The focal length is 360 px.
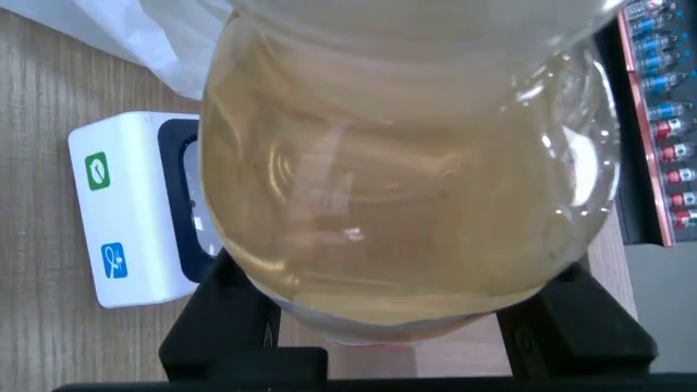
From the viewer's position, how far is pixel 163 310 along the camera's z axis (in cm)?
22.9

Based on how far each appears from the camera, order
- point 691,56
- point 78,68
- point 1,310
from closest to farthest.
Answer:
point 1,310, point 78,68, point 691,56

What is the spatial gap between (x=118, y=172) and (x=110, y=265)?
1.91 inches

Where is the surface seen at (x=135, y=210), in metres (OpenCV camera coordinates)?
(-0.104, 0.009, 0.173)

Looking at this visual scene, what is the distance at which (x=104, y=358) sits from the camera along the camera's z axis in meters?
0.197

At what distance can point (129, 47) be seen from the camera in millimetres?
198

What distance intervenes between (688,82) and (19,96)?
3.570ft

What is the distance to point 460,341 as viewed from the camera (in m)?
0.514

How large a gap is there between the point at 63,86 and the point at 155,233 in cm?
11.3

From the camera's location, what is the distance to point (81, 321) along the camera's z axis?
19.1 cm

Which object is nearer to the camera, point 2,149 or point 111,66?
point 2,149

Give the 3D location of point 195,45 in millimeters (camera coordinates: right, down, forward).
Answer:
(-114, -112, 266)

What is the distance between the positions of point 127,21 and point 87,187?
0.094 metres

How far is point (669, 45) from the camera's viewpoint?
0.763 metres

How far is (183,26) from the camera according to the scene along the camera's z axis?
262 mm

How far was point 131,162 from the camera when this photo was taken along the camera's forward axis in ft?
0.568

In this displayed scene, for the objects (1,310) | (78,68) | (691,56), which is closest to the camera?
(1,310)

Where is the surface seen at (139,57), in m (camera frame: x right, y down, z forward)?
(-0.119, -0.078, 0.202)

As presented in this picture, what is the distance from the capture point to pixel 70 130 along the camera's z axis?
20.2 centimetres

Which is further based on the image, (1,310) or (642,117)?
(642,117)

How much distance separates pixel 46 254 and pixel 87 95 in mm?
97

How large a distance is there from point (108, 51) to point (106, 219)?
0.108 m
